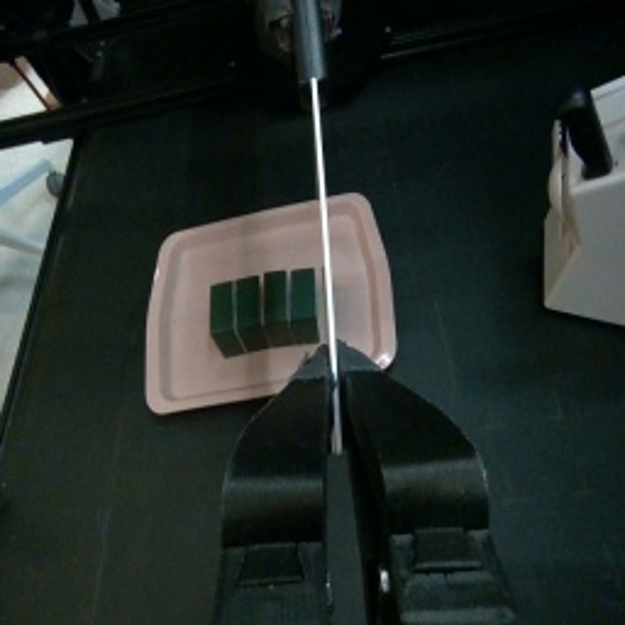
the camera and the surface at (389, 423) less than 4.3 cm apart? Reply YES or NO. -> NO
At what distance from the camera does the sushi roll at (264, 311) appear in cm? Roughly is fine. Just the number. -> 32
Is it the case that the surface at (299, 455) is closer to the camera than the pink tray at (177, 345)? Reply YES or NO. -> YES
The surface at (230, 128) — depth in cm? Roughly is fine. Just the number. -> 50
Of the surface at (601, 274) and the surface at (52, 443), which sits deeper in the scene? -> surface at (52, 443)
